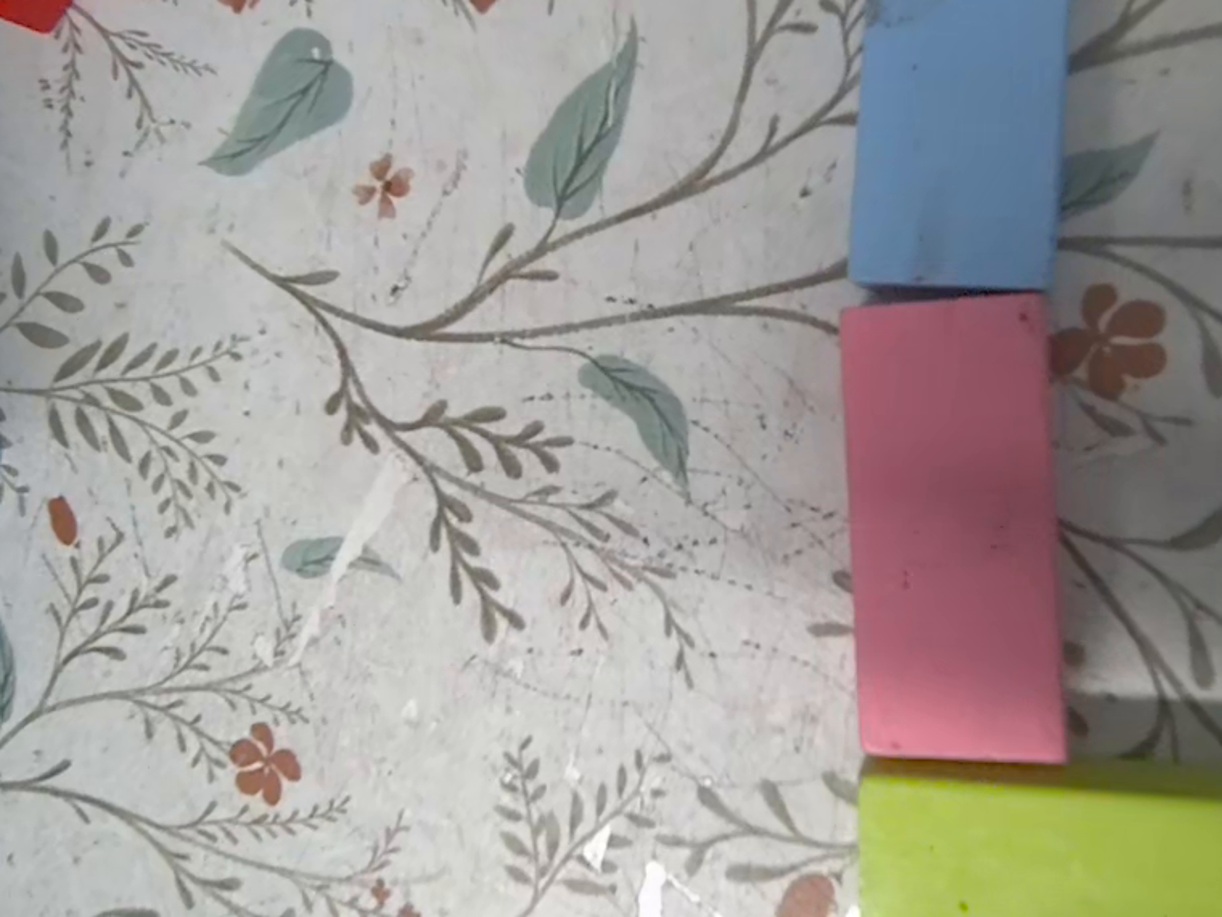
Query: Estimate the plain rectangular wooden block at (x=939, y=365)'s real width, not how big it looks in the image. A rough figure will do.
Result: Around 0.03m across.
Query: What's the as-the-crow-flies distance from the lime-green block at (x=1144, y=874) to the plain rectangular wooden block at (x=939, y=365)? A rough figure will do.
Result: That's roughly 0.07m.
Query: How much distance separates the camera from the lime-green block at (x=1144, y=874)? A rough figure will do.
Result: Somewhere near 0.14m.
